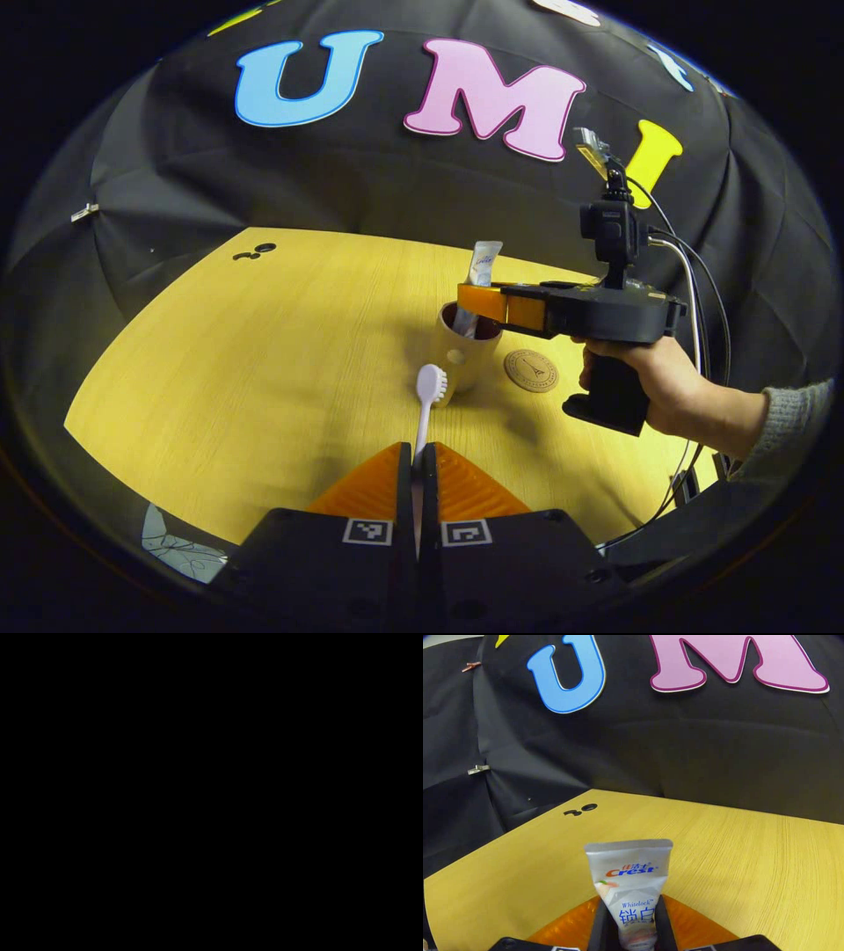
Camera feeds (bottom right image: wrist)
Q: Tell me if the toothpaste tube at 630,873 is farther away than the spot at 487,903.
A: No.
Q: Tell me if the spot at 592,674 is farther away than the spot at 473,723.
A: No.
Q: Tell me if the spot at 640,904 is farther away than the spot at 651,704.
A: No.
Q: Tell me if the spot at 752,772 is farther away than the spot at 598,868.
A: Yes.
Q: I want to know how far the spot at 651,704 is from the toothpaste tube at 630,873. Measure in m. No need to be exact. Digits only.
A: 0.43
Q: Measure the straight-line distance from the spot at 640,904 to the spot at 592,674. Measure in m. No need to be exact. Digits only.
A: 0.55
